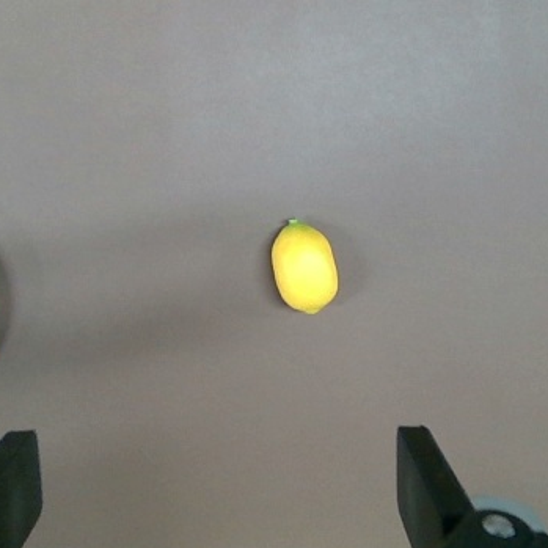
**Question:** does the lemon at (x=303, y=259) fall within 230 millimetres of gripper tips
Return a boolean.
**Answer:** False

